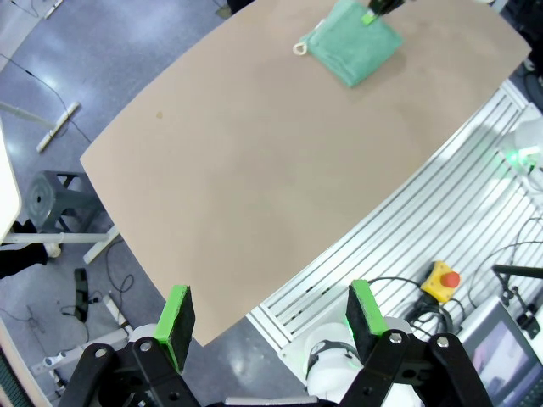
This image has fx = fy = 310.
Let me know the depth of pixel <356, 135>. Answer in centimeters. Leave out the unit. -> 62.3
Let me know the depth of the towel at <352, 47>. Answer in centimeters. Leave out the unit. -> 61.2
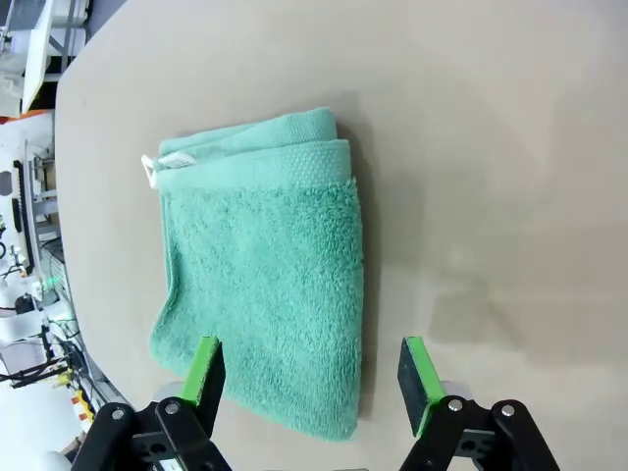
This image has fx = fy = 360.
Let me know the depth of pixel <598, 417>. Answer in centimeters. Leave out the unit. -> 10.9
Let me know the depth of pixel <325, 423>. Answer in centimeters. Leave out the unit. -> 18.6
